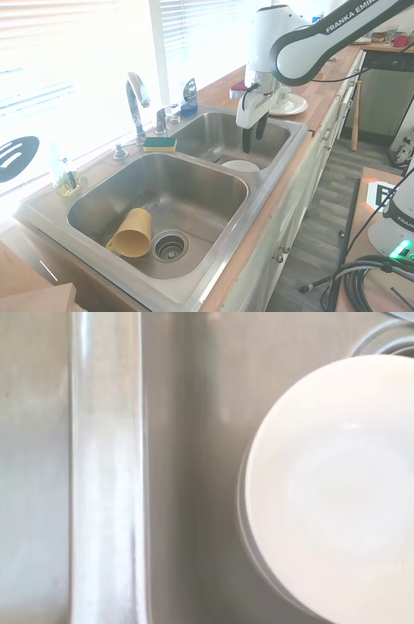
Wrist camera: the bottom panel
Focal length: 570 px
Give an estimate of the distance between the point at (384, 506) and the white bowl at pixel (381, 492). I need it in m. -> ~0.01 m.
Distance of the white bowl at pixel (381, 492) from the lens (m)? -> ~0.35 m.
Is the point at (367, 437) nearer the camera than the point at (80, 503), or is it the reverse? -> The point at (80, 503).
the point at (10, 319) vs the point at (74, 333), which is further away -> The point at (10, 319).
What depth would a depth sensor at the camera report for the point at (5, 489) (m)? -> ~0.42 m.
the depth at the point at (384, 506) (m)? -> ~0.35 m.
